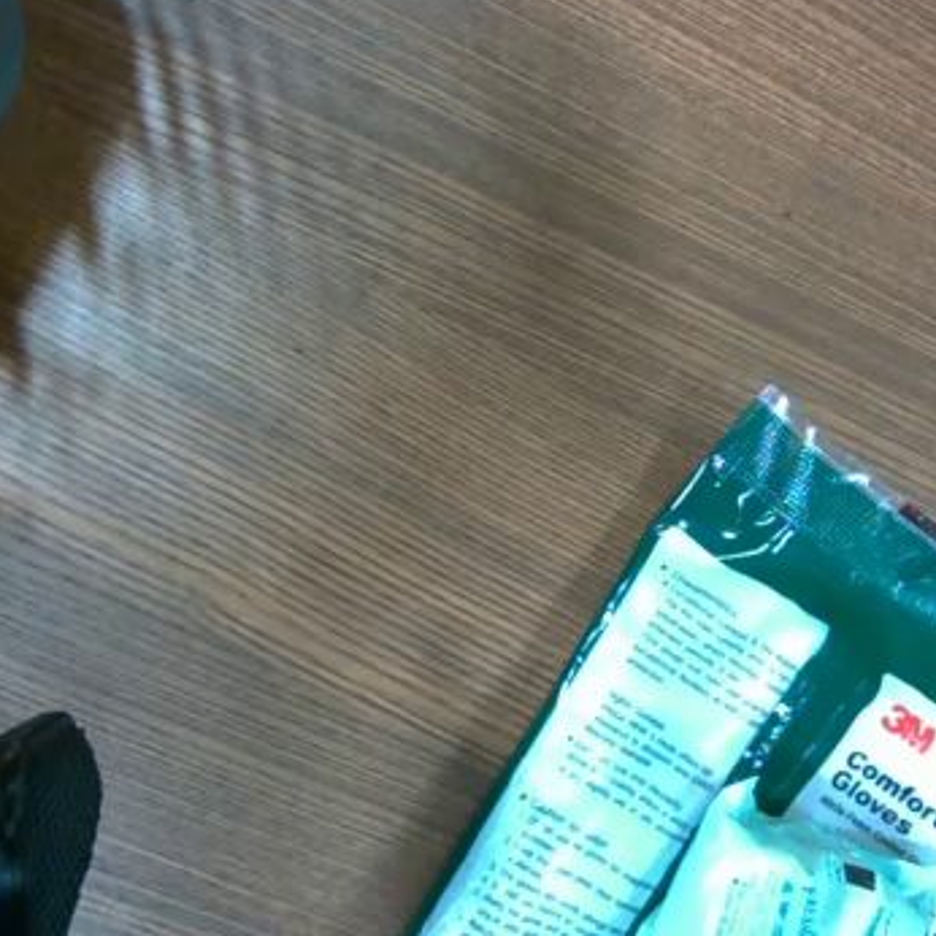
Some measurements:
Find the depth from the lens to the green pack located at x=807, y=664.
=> 23.4 centimeters
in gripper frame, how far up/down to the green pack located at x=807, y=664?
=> 8.2 centimeters down
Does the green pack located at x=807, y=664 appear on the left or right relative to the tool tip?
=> Right
